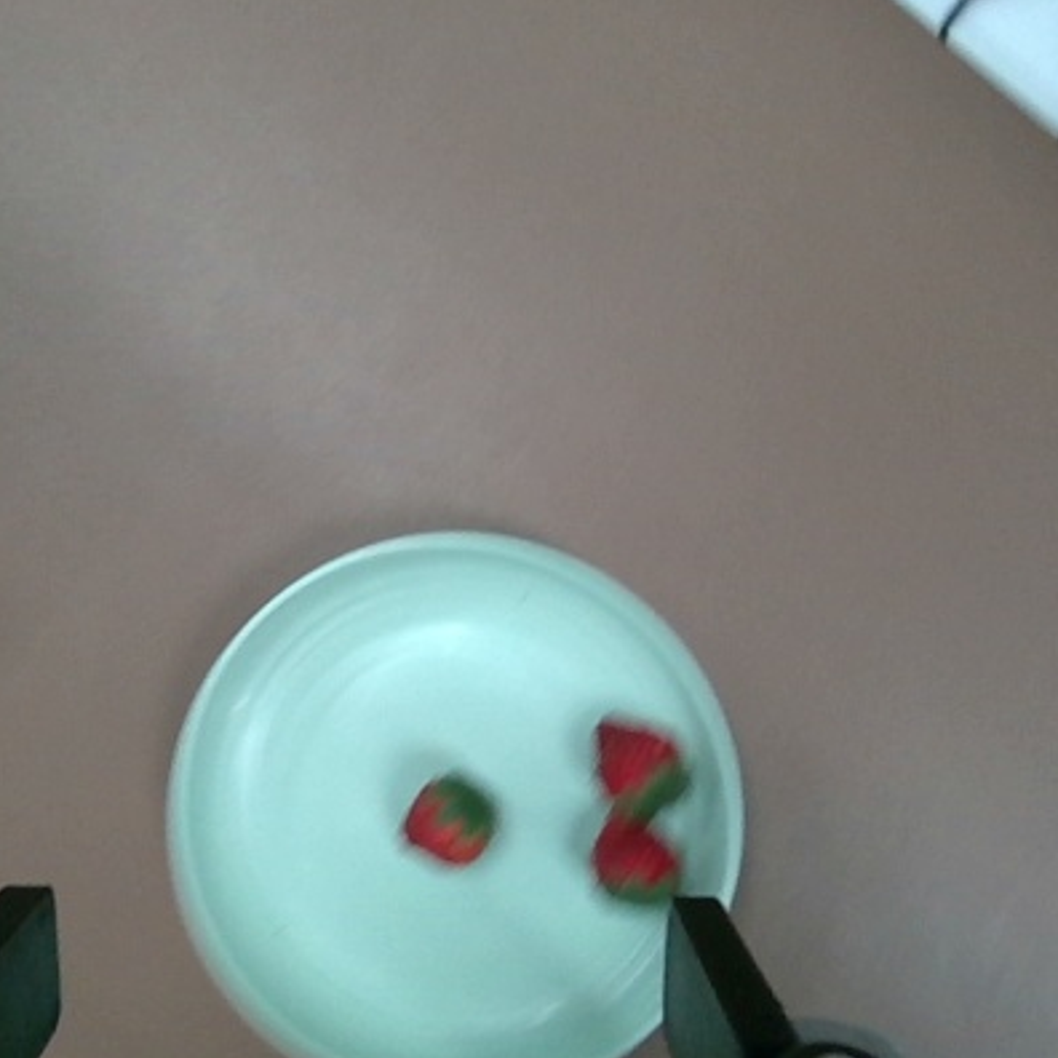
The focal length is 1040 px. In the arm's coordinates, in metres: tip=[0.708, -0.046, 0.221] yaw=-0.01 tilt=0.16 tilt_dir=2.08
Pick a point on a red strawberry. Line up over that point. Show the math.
Red strawberry: at (452, 816)
Where the gripper would land: (449, 760)
Gap right in the picture ≈ 0.003 m
Gap up in the picture ≈ -0.016 m
Picture right, in the arm's axes = (cos(yaw), sin(yaw)) = (cos(-0.01), sin(-0.01)) = (1.000, -0.010)
Picture up, in the arm's axes = (-sin(yaw), cos(yaw)) = (0.010, 1.000)
Move = gap right * picture right + gap up * picture up = 0.003 * (1.000, -0.010) + (-0.016) * (0.010, 1.000) = (0.003, -0.016) m
Goal = tip + move = (0.708, -0.046) + (0.003, -0.016) = (0.711, -0.062) m
Length of the move = sqrt(0.003^2 + (-0.016)^2) = 0.016 m
Already lined up (within 0.02 m)? 0.016 < 0.02, so yes
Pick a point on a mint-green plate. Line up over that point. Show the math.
Mint-green plate: at (415, 979)
Where the gripper would land: (449, 760)
Gap right in the picture ≈ -0.014 m
Gap up in the picture ≈ -0.081 m
Picture right, in the arm's axes = (cos(yaw), sin(yaw)) = (cos(-0.01), sin(-0.01)) = (1.000, -0.010)
Picture up, in the arm's axes = (-sin(yaw), cos(yaw)) = (0.010, 1.000)
Move = gap right * picture right + gap up * picture up = -0.014 * (1.000, -0.010) + (-0.081) * (0.010, 1.000) = (-0.015, -0.081) m
Goal = tip + move = (0.708, -0.046) + (-0.015, -0.081) = (0.693, -0.127) m
Length of the move = sqrt((-0.015)^2 + (-0.081)^2) = 0.082 m
Already lined up (within 0.02 m)? 0.082 >= 0.02, so no
